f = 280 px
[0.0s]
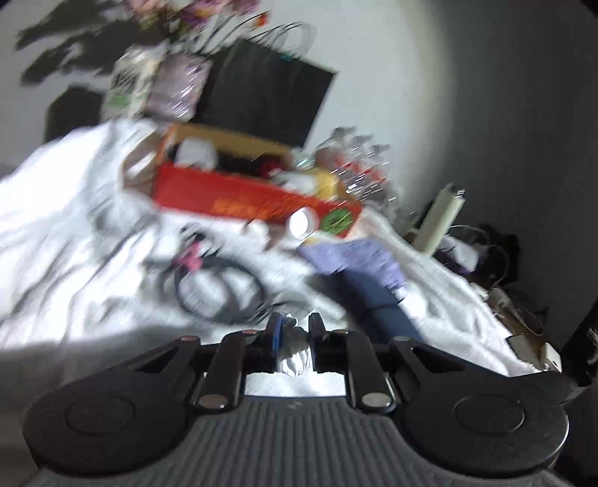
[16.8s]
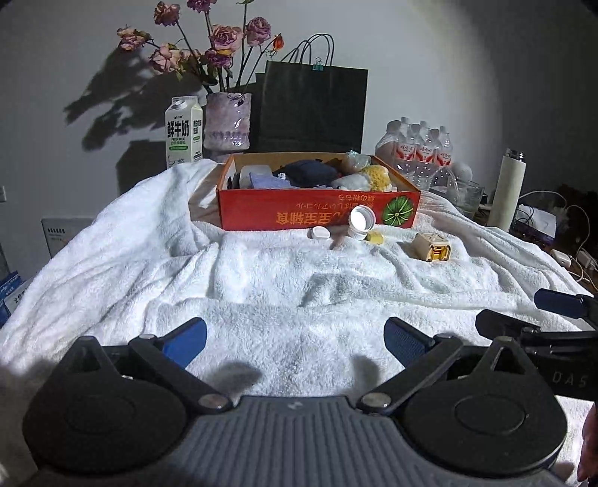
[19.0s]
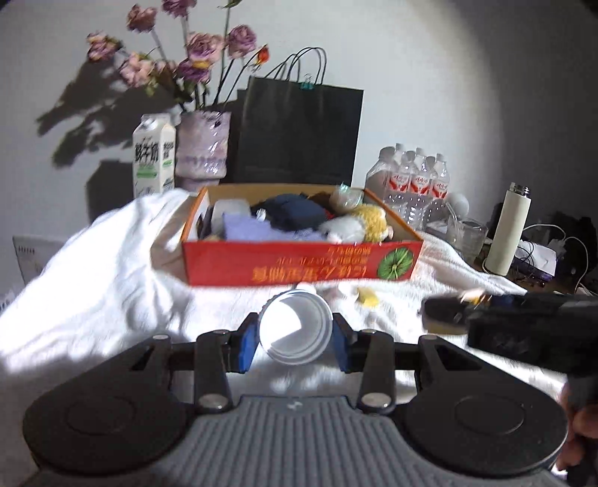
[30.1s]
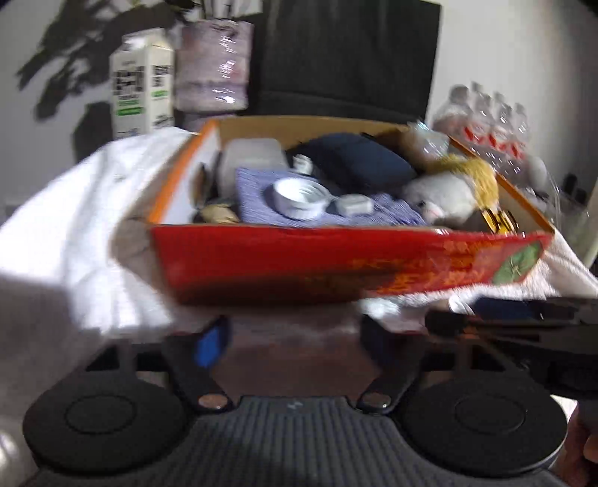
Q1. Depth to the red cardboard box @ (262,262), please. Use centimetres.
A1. 15.6 cm

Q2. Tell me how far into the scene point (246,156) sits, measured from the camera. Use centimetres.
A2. 25.5 cm

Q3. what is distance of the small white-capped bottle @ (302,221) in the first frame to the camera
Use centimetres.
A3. 40.2 cm

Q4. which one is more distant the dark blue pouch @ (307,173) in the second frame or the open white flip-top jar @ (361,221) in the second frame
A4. the dark blue pouch

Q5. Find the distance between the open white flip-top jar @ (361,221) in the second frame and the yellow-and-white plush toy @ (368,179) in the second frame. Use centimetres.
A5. 9.0 cm

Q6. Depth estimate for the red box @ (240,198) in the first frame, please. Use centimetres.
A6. 36.6 cm

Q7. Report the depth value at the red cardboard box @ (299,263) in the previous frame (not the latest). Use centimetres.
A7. 34.6 cm

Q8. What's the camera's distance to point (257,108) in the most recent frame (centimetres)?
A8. 36.7 cm

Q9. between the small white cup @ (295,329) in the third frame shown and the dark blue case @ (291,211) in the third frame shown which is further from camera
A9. the dark blue case

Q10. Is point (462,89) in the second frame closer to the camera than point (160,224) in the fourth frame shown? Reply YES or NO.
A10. NO

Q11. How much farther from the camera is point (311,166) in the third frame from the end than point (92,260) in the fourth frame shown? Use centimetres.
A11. 35.1 cm

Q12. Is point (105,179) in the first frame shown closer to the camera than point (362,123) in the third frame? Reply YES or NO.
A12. YES

